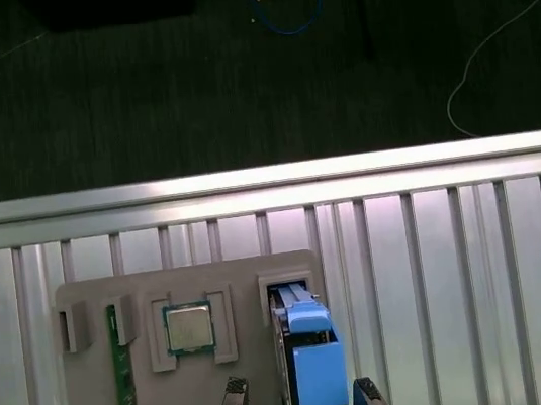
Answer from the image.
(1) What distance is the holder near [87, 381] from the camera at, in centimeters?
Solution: 30.1 cm.
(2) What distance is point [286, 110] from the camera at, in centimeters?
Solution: 116.5 cm.
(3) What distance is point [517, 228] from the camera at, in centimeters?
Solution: 32.3 cm.
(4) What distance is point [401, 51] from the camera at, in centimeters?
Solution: 119.2 cm.
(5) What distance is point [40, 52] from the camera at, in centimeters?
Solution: 116.9 cm.
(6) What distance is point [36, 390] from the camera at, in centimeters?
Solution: 30.6 cm.
